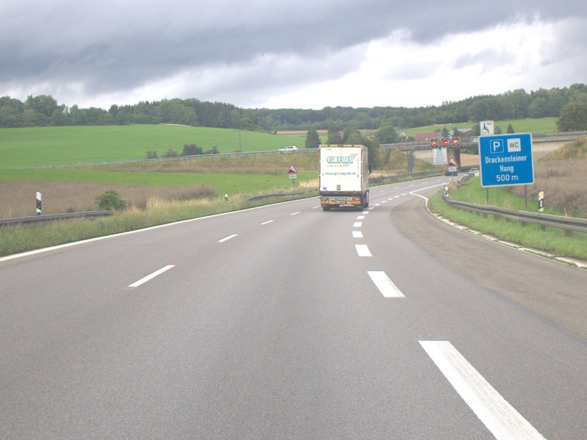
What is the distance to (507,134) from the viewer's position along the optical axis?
216ft

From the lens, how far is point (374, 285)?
21990 millimetres

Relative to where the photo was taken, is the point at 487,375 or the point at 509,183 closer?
the point at 487,375

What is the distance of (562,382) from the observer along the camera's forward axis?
1108cm

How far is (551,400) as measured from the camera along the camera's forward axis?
1035cm

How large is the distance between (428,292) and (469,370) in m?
8.66

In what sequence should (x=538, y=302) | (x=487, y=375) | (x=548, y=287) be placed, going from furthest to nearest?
(x=548, y=287) > (x=538, y=302) > (x=487, y=375)

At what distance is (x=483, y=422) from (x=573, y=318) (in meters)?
7.65

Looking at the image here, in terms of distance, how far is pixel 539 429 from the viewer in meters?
9.02

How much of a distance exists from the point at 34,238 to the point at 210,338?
784 inches

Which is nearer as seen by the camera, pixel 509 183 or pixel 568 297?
pixel 568 297

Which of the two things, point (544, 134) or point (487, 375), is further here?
point (544, 134)

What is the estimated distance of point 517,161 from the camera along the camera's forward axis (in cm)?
6576

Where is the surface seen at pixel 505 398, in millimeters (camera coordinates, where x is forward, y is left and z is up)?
(10261, -1552, -1296)

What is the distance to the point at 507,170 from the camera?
216ft

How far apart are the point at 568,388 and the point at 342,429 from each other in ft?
8.52

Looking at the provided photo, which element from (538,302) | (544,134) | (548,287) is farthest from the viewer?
(544,134)

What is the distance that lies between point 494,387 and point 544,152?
5591 centimetres

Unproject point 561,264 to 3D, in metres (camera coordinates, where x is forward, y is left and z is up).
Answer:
(27.45, -5.24, -0.86)

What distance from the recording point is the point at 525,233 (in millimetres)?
39668

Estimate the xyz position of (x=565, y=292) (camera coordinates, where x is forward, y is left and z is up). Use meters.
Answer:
(20.17, -3.90, -1.05)

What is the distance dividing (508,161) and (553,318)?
49773 millimetres

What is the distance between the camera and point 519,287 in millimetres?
21536
